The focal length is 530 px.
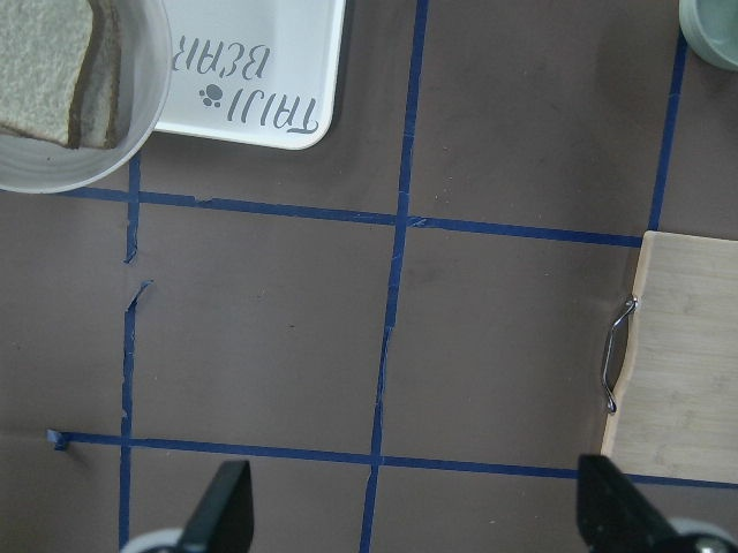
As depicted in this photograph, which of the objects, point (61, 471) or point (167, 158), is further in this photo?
point (61, 471)

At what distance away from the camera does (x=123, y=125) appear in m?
0.35

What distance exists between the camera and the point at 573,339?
517 mm

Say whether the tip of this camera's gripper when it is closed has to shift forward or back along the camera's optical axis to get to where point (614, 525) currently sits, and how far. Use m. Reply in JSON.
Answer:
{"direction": "back", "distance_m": 0.037}

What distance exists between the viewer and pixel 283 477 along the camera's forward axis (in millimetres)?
531

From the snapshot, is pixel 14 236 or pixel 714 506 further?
pixel 714 506

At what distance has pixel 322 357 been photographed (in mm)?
513

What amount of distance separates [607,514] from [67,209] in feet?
1.63

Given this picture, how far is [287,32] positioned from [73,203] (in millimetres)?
245

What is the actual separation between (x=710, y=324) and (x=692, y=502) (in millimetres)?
190

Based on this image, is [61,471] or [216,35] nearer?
[216,35]

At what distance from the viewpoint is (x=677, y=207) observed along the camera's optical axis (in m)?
0.50

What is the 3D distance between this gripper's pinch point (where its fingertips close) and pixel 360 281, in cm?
34.8

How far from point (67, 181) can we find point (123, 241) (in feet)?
0.46

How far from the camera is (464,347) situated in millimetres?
516

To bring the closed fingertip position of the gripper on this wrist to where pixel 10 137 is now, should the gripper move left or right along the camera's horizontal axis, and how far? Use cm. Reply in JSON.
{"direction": "left", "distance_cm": 24.6}

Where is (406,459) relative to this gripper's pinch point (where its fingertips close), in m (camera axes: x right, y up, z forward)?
(0.020, -0.126, 0.373)

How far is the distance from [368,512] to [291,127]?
385 millimetres

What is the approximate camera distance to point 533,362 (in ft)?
1.71

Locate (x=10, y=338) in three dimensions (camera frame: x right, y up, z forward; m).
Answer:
(-0.342, -0.061, 0.498)

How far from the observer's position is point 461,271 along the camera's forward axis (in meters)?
0.50

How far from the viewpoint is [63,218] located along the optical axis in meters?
0.48

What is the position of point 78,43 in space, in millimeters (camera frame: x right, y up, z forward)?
(-180, 140, 322)

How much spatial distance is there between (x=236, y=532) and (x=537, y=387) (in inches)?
17.41

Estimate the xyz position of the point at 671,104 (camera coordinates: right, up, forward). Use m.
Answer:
(0.270, 0.154, 0.485)
